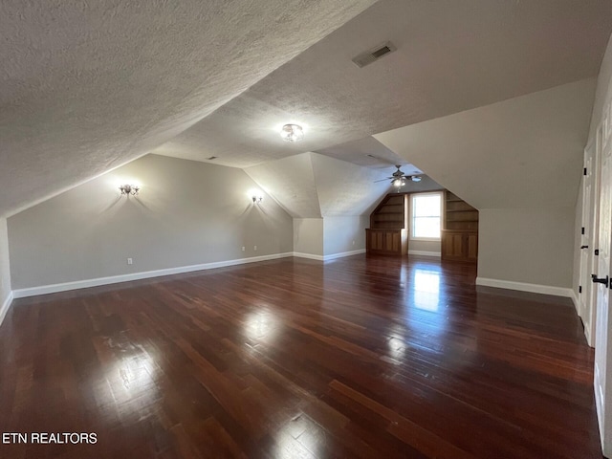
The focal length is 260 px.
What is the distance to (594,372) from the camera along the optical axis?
6.62ft

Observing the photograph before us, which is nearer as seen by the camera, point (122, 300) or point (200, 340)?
point (200, 340)

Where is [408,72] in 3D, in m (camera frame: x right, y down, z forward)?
(0.89, -1.37, 2.26)

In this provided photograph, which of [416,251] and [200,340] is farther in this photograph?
[416,251]

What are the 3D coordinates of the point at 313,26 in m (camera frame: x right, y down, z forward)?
(0.03, -0.94, 1.20)

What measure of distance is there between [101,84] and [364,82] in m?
2.17

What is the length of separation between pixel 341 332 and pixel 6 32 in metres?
2.88

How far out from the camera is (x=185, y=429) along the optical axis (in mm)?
1525

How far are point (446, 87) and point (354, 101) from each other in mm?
886

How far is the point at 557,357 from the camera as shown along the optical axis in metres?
2.27

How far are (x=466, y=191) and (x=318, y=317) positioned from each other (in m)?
3.27

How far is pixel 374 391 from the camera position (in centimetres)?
184

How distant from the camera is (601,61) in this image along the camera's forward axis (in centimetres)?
202

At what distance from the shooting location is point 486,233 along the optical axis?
4.53 meters

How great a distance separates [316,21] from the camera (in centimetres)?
116

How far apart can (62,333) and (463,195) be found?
232 inches

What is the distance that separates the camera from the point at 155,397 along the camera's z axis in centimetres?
181

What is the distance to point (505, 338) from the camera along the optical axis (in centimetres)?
260

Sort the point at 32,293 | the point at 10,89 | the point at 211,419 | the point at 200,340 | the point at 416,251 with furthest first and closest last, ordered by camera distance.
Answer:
the point at 416,251, the point at 32,293, the point at 200,340, the point at 211,419, the point at 10,89

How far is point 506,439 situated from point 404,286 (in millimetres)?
3256

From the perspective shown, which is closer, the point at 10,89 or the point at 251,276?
the point at 10,89

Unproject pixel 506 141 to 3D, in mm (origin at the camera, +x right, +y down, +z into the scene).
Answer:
(2506, -1106, 3250)

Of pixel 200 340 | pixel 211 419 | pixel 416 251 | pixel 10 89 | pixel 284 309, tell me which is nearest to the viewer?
pixel 10 89
